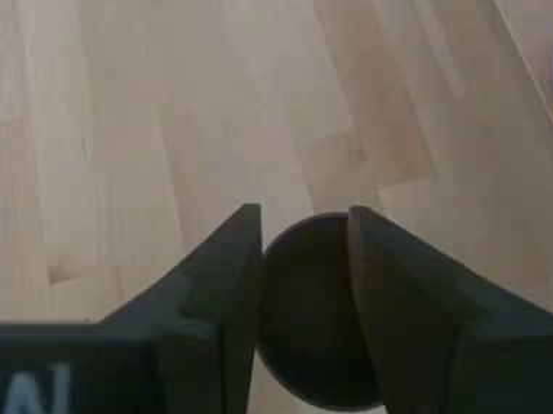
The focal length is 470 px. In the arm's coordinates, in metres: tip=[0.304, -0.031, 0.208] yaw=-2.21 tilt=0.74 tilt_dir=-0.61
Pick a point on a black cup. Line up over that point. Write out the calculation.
Black cup: at (311, 336)
Going straight down, the gripper lands at: (301, 280)
Error right in the picture ≈ 0.003 m
Error up in the picture ≈ -0.021 m
Picture right, in the arm's axes = (cos(yaw), sin(yaw)) = (cos(-2.21), sin(-2.21)) = (-0.597, -0.803)
Picture up, in the arm's axes = (-sin(yaw), cos(yaw)) = (0.803, -0.597)
Move = error right × picture right + error up × picture up = 0.003 × (-0.597, -0.803) + (-0.021) × (0.803, -0.597) = (-0.019, 0.010) m
New position = tip + move = (0.304, -0.031) + (-0.019, 0.010) = (0.285, -0.021) m
Distance to move = √((-0.019)² + 0.010²) = 0.021 m
Lined up before moving (within 0.02 m)? 0.021 ≥ 0.02, so no
